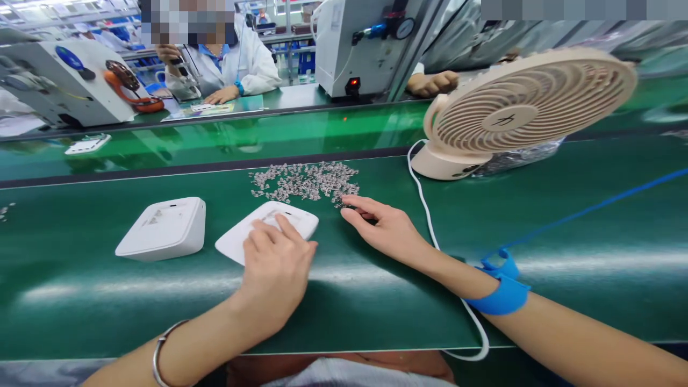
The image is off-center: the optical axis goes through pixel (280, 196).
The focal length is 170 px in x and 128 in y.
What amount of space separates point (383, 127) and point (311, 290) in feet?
2.574

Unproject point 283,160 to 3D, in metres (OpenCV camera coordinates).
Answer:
(0.012, -0.207, 0.756)

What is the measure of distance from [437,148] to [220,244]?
1.244ft

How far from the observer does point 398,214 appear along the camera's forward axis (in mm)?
195

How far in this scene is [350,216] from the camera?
0.229 m

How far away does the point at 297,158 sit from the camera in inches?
30.22

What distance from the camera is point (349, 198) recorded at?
25.1cm

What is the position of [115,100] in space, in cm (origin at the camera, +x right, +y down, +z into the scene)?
(-57.3, -43.9, 59.6)

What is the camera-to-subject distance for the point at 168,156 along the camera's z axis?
2.762 feet

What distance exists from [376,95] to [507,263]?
669 millimetres

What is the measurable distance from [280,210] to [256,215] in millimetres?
37

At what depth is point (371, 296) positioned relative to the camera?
19.3 cm

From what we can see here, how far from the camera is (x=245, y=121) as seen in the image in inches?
42.80

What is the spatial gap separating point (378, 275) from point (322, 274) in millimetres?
67

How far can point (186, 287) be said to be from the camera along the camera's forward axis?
218mm

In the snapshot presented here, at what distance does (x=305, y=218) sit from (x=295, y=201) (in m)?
0.057

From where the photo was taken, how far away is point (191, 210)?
10.60 inches

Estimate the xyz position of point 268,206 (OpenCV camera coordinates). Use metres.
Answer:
(-0.019, 0.022, 0.265)
